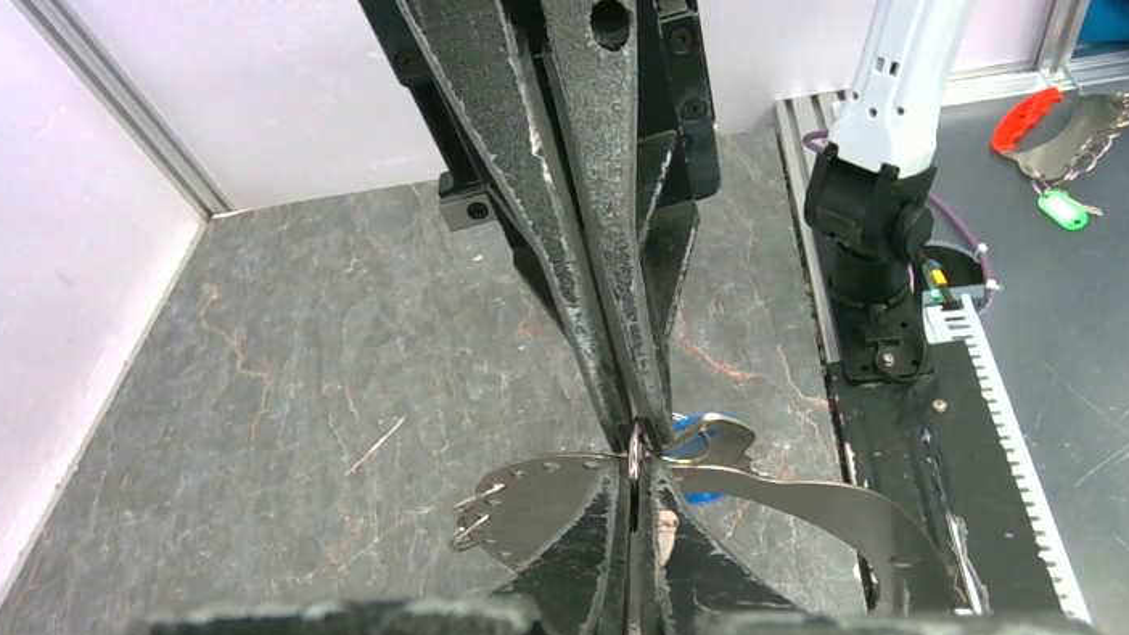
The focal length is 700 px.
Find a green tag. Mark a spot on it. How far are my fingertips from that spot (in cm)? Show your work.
Where the fingertips would meet: pixel (635, 474), depth ≈ 14.9 cm
Green tag: pixel (1057, 204), depth ≈ 62.6 cm
Ahead = object depth - fingertip depth = 62.6 - 14.9 = 47.7 cm
Right of the fingertips ≈ 37.6 cm
Down from the fingertips ≈ -18.4 cm
Total distance = √(ahead² + right² + down²) = √(47.7² + 37.6² + (-18.4)²) = 63.5 cm
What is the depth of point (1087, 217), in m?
0.62
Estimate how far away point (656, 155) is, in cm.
16.5
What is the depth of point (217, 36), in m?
0.73
